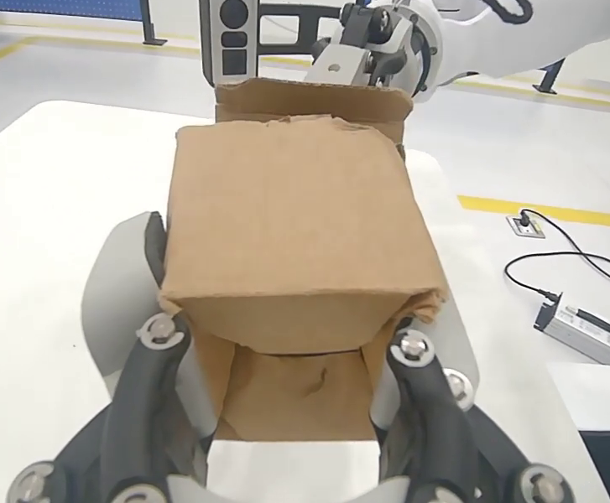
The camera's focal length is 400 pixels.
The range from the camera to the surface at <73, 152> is 47.2 centimetres.
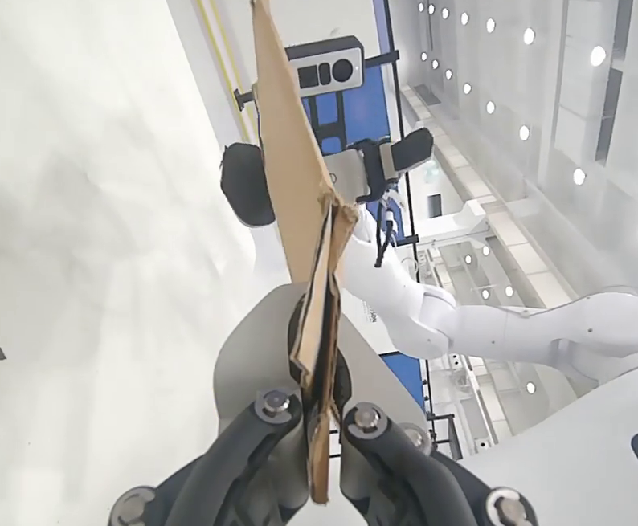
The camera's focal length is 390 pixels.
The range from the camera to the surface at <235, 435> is 8.0 centimetres.
